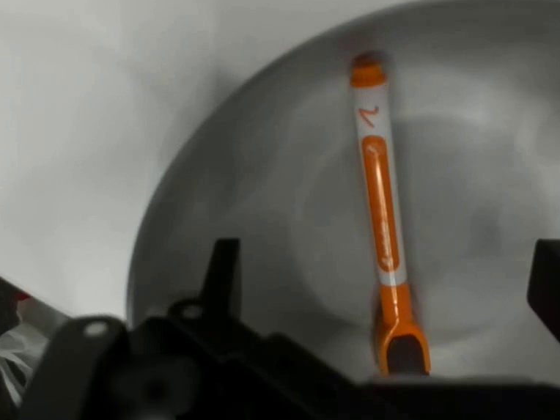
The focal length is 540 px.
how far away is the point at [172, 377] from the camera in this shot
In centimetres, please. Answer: 11 cm
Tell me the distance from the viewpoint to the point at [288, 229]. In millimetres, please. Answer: 175 mm
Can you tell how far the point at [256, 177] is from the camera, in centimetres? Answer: 16 cm
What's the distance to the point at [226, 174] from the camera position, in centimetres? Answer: 15 cm
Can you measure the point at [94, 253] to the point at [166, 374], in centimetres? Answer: 10 cm
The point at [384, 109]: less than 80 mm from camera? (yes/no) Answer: no
